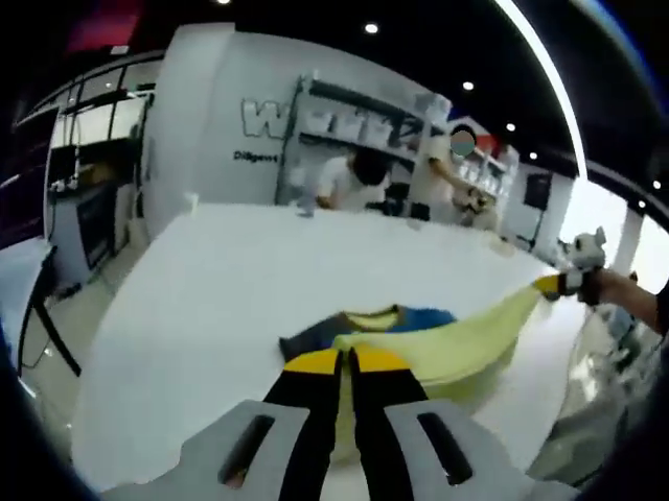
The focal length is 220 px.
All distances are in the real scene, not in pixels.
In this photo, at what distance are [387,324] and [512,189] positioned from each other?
569.3 cm

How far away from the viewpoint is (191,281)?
1.242ft

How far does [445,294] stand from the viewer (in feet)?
1.779

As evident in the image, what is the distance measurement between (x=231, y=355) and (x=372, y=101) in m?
2.671

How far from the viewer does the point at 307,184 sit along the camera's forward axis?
1939 mm

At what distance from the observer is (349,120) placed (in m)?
2.003

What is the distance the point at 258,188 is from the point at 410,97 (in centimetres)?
259.2

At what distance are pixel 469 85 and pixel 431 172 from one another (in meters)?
2.060

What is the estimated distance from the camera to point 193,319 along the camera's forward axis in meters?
0.294

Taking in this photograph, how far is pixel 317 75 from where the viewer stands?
1.632 meters

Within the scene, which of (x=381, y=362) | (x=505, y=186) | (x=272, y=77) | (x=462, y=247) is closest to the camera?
(x=381, y=362)

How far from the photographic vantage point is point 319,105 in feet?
7.481

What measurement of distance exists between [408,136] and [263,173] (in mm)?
2125

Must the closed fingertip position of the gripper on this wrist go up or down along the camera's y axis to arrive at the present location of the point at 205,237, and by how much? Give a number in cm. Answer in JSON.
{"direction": "up", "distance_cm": 9.0}

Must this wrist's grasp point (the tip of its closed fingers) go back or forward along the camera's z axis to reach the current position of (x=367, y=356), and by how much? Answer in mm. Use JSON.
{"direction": "back", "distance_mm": 30}

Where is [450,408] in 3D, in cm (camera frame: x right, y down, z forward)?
(3.6, 5.1, 5.2)

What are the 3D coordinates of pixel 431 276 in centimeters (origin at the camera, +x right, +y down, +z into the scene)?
(28.1, 7.6, 63.6)

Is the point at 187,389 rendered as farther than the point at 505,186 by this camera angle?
No

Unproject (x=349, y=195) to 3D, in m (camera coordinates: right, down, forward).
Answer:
(0.070, -0.369, 1.452)

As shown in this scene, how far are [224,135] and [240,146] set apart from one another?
25.4 centimetres

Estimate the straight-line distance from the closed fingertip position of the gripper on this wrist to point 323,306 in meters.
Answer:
0.296

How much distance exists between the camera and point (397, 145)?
9.523 ft

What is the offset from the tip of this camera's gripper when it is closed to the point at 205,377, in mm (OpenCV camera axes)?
(-168, 111, 88)

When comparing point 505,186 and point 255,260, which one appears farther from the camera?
point 505,186

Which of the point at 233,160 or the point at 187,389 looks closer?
the point at 187,389

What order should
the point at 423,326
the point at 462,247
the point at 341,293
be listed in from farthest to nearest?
1. the point at 462,247
2. the point at 341,293
3. the point at 423,326

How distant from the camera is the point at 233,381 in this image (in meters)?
0.223
